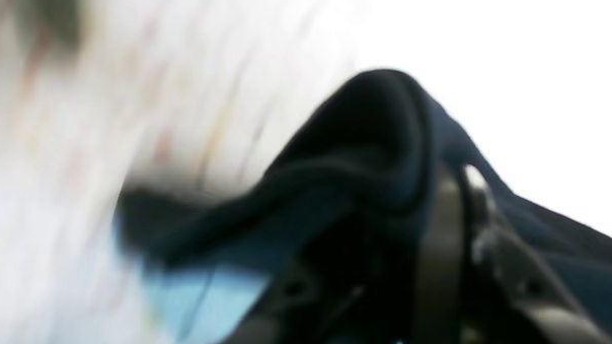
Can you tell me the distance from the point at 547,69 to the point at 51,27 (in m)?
0.365

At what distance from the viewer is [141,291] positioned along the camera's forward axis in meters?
0.324

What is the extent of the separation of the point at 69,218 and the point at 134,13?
0.442 feet

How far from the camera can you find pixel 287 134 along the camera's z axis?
0.378m

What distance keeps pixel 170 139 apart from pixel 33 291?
0.111 metres

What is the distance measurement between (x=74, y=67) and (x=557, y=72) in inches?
14.40

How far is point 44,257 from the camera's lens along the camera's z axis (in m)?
0.318

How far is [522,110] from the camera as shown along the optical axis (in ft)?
1.442

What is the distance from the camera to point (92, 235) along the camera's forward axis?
0.328 meters

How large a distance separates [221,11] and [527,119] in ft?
0.806

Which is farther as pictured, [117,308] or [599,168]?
[599,168]

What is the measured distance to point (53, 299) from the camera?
1.024ft

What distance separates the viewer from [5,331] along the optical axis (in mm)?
302

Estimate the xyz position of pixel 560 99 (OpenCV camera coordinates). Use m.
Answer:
(0.220, -0.064, 0.455)

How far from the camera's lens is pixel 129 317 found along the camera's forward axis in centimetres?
31.8

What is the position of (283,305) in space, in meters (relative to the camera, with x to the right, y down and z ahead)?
(-0.003, 0.021, 0.085)

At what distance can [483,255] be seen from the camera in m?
0.091

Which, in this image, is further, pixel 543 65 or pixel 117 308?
pixel 543 65

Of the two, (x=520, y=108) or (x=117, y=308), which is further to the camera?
(x=520, y=108)

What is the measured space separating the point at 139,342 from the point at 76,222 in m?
0.073

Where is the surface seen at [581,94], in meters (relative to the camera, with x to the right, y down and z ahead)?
(0.244, -0.071, 0.464)
